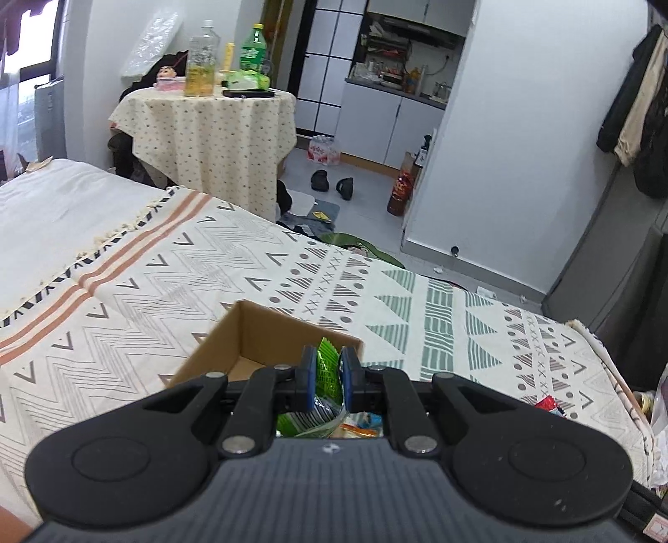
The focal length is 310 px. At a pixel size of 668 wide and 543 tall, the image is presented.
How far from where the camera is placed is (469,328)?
52.2 centimetres

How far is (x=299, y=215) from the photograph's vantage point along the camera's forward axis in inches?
65.79

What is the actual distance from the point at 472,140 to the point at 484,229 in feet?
1.516

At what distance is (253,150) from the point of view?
31.83 inches

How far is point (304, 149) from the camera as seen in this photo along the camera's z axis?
266.1 centimetres

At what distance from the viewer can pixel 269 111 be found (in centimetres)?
76.7

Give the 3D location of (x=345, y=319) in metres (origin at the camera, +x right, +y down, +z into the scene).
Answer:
(0.025, 0.065, 0.489)

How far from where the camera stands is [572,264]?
1.281 meters

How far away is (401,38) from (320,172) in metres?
1.652

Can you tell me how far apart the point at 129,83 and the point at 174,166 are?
0.979 metres

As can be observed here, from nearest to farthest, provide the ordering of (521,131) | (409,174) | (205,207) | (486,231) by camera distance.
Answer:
(205,207) → (521,131) → (486,231) → (409,174)

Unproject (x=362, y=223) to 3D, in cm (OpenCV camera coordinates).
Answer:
(18.8, -32.0, 176.7)

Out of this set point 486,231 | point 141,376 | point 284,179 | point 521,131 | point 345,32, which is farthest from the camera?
point 345,32

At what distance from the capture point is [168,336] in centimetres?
38.7

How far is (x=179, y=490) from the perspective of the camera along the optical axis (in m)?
0.041

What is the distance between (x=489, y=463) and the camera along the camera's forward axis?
0.048 metres

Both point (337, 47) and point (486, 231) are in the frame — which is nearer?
point (486, 231)

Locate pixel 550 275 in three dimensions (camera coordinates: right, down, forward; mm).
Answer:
(1225, -16, 1407)

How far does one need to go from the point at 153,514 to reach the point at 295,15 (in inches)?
139.20

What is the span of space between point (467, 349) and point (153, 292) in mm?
533

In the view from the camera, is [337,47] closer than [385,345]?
No

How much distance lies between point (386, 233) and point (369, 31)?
2.099 m

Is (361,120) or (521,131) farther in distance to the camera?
(361,120)
